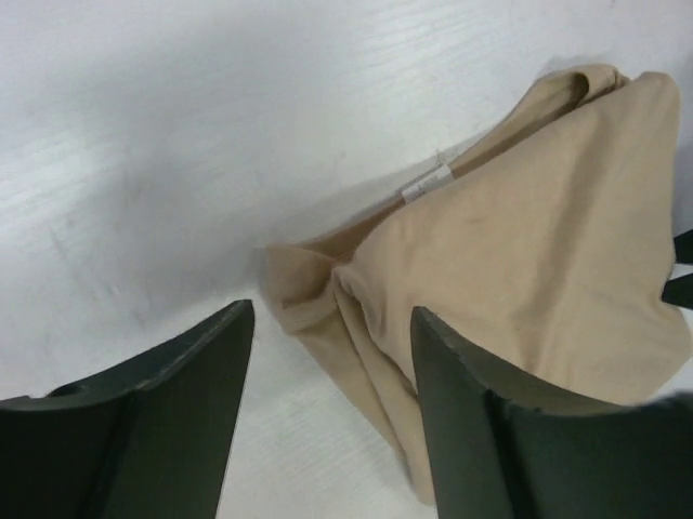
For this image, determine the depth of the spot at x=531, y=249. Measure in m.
Approximately 0.225 m
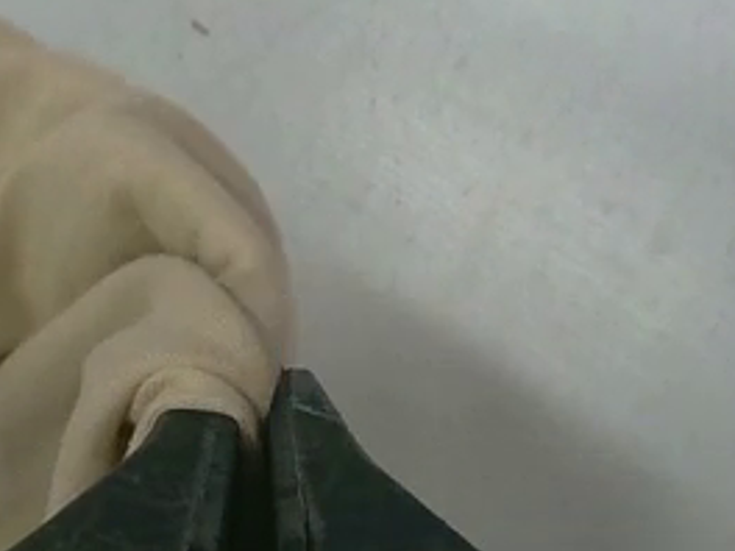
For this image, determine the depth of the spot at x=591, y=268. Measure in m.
Approximately 0.457 m
